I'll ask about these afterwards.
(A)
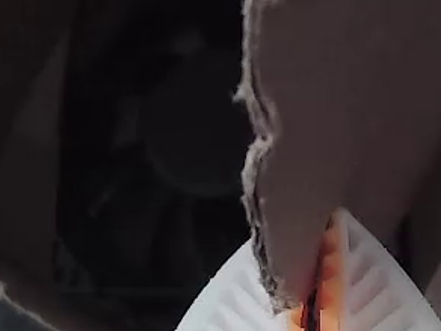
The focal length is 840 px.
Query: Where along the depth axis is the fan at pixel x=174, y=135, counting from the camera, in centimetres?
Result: Around 24.5 cm
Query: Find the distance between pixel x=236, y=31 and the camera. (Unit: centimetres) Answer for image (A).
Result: Around 25.2 cm
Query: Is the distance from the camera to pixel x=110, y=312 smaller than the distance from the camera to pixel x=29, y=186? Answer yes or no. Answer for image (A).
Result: Yes
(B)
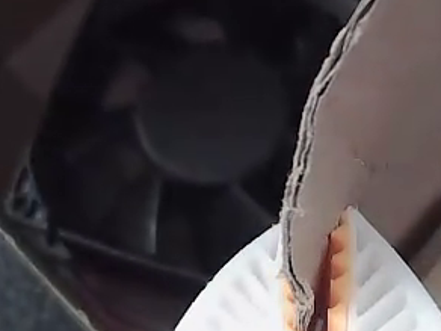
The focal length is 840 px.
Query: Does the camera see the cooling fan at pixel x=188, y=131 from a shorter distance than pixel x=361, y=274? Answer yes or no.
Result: No
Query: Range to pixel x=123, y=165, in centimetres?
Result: Around 24.5 cm
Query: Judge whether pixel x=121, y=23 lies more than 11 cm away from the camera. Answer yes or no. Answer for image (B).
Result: Yes
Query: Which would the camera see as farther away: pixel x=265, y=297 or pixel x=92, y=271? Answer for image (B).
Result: Pixel x=92, y=271
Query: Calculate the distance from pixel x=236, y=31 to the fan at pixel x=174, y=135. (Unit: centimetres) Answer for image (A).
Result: Around 3.8 cm
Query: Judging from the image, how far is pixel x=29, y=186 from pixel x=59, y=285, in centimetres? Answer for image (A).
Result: Around 4.5 cm
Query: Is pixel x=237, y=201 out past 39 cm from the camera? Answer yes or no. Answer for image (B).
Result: No
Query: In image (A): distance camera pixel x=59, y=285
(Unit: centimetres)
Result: Around 24.0 cm
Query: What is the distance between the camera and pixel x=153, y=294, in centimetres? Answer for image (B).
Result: Around 23.7 cm
